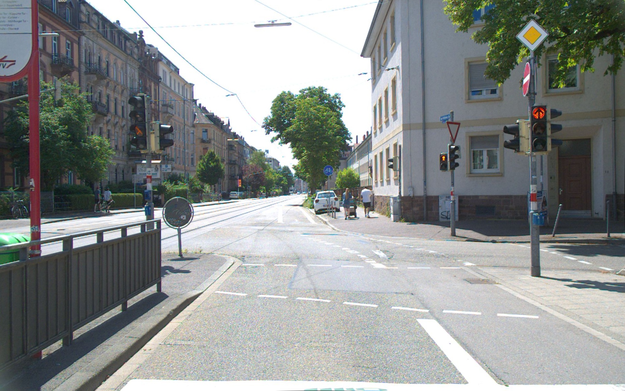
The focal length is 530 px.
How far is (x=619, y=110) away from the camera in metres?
19.9

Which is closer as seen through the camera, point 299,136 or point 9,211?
point 9,211

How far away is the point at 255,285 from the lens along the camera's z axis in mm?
8722

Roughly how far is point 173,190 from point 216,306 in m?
54.5

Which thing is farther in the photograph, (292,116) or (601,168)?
(292,116)

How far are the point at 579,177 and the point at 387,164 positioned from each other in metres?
10.0

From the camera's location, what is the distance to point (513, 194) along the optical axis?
71.3 ft

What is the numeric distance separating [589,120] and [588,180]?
2.37 m

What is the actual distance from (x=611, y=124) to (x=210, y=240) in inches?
611

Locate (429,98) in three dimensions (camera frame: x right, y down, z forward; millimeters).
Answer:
(4885, -3883, 22936)

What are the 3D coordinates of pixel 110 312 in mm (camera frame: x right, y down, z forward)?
(-2271, 1259, 5756)

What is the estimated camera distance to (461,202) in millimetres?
22496

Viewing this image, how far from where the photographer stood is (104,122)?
2180 inches

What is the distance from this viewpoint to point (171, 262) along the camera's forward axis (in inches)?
431

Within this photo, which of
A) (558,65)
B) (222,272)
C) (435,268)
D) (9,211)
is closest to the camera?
(222,272)

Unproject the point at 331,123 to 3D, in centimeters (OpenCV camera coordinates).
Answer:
(144, -665, 5349)

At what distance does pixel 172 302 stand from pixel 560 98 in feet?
62.0

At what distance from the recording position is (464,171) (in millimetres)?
22468

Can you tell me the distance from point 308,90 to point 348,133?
6880mm

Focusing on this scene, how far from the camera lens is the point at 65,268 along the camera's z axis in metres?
4.72

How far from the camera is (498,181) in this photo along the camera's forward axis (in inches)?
865

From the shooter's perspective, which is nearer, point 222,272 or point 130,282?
point 130,282

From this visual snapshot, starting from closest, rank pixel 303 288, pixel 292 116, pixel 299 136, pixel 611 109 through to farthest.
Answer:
pixel 303 288 → pixel 611 109 → pixel 299 136 → pixel 292 116
